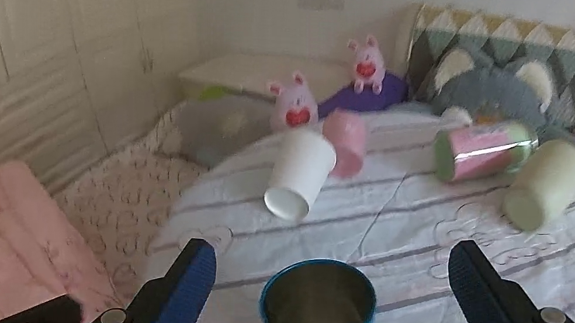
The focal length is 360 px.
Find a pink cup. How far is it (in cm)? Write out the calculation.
Position in the image: (346, 139)
Edges: (344, 110), (344, 178)
Apparent size = 178 - 110 = 68 px
Actual size ≈ 9.0 cm
Distance from the camera = focal length · actual size / apparent size = 360 · 9.0 / 68 = 47.6 cm
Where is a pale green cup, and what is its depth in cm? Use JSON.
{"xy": [544, 183], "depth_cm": 33.9}
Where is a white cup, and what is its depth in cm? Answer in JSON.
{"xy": [299, 180], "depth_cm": 38.8}
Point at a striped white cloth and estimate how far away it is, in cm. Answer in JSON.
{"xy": [415, 282], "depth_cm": 31.8}
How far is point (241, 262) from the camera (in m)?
0.35
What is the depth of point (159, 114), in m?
1.99
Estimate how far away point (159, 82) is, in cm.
192.6
